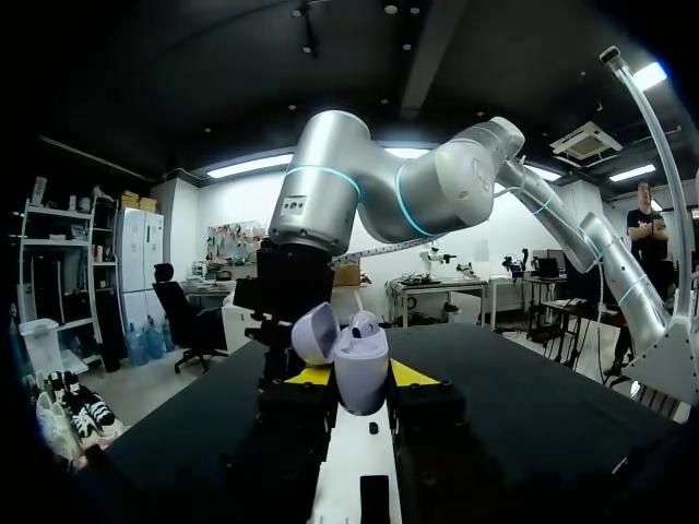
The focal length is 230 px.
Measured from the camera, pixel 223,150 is 2.63 m away.
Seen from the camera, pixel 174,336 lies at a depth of 1.61 m.
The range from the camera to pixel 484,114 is 2.51 m.
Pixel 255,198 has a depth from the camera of 3.10 m.
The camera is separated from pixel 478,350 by 0.46 m.
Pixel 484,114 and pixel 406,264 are 2.67 m apart.
